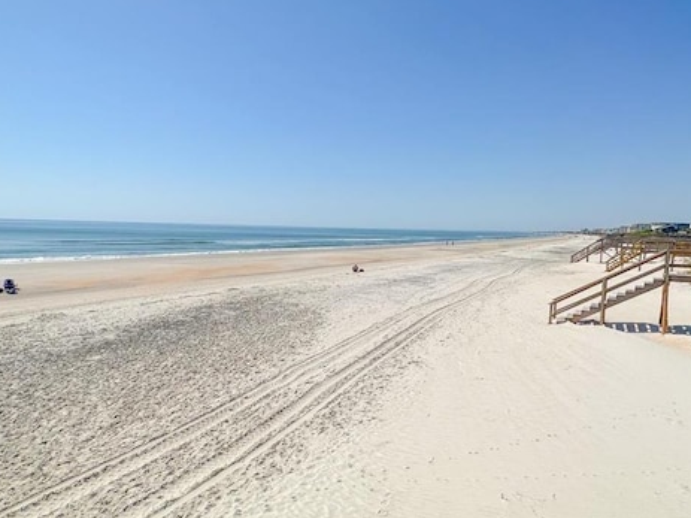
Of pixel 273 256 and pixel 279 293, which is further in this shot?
pixel 273 256

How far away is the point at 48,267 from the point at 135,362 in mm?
24349

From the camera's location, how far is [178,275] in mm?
26890

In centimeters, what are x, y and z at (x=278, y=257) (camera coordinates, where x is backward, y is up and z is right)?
(-4382, 5, -714)

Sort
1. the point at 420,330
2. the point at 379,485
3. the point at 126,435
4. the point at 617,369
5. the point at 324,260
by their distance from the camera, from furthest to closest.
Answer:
the point at 324,260
the point at 420,330
the point at 617,369
the point at 126,435
the point at 379,485

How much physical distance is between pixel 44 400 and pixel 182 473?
13.1 ft

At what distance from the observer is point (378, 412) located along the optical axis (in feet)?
24.1

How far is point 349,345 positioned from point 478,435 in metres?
5.21

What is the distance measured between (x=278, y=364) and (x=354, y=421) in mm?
3254

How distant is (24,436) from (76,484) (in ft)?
6.20

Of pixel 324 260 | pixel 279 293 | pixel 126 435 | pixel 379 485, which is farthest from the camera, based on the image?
pixel 324 260

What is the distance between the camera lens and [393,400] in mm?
7847

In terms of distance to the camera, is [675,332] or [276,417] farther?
[675,332]

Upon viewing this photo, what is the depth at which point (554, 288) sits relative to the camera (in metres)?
22.5

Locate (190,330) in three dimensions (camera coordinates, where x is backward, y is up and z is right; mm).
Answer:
(-12717, -2232, -4799)

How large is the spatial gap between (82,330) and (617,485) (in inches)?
519

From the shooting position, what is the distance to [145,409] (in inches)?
286

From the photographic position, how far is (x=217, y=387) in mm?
8351

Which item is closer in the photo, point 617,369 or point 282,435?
point 282,435

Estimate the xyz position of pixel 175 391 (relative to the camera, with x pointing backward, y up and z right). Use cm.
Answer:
(-809, -262, -335)

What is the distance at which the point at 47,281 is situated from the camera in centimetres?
2219

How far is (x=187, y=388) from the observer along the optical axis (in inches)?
325

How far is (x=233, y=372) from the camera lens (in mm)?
9185
